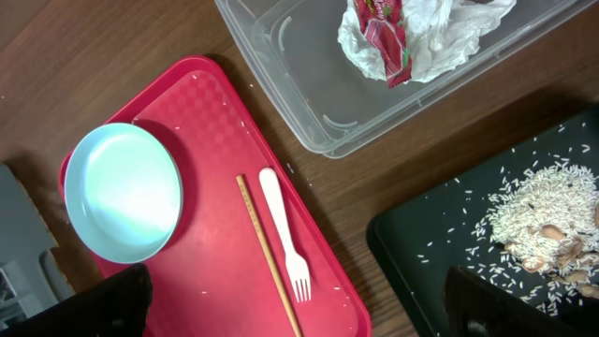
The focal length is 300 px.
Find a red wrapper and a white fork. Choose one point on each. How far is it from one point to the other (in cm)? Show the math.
Red wrapper: at (381, 33), depth ≈ 29.4 cm
White fork: at (296, 265), depth ≈ 35.6 cm
Difference across the image ≈ 25.9 cm
Depth difference = 35.6 - 29.4 = 6.2 cm
Distance = √(difference across the image² + depth difference²) = √(25.9² + 6.2²) = 26.6 cm
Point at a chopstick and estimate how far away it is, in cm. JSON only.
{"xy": [240, 177], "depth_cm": 37.2}
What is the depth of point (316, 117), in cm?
35.2
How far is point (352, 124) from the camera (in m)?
0.343
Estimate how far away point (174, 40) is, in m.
0.395
